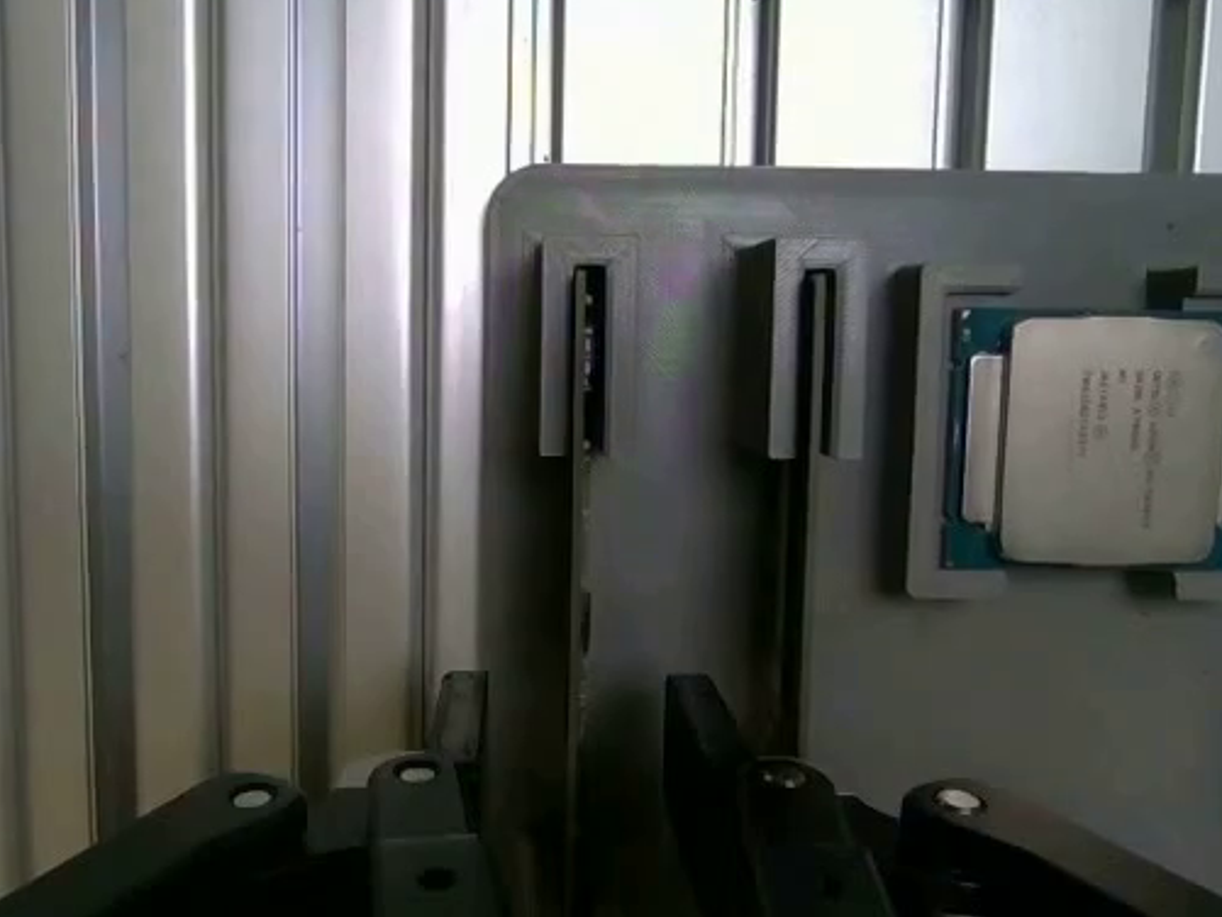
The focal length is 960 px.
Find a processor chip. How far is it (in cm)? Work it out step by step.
Location: (1118, 398)
Edge pixels: (1108, 563), (1120, 317)
Span in pixels = √((1120 - 1108)² + (563 - 317)²) = 246 px
Physical span ≈ 4.2 cm
Depth = focal length · physical span / span in pixels = 960 · 4.2 / 246 = 16.4 cm
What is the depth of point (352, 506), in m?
0.181
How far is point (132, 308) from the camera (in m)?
0.179
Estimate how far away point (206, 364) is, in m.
0.180
